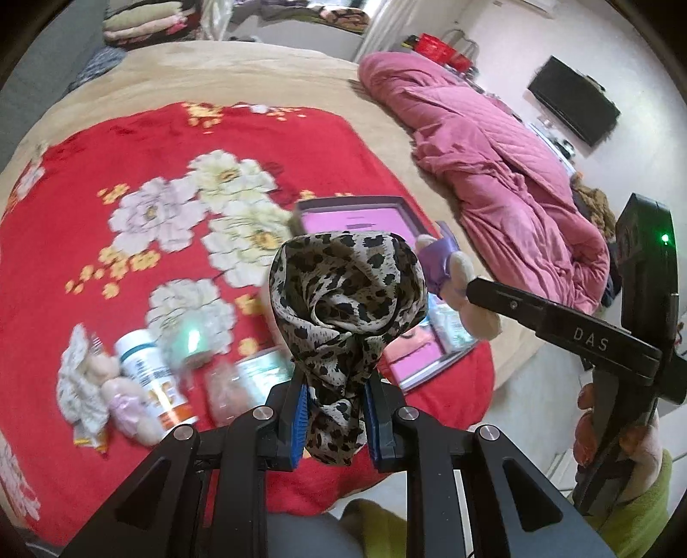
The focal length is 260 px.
What is the distance between the camera and pixel 462,217? Report lengths in cm. No need to be exact. 58
Pixel 225,410 vs pixel 493,181: is the first one farther from the camera? True or false? False
Can you estimate how far pixel 462,217 is from pixel 225,410? Report lengths in cm. No need to be exact. 63
pixel 125,266 or pixel 533,223 nearer to camera pixel 125,266
what is distance of pixel 520,139 to the camera
Report lengths in cm. No need to be exact. 66
i need the depth for pixel 380,252
Report lengths in cm. No need to be exact. 8
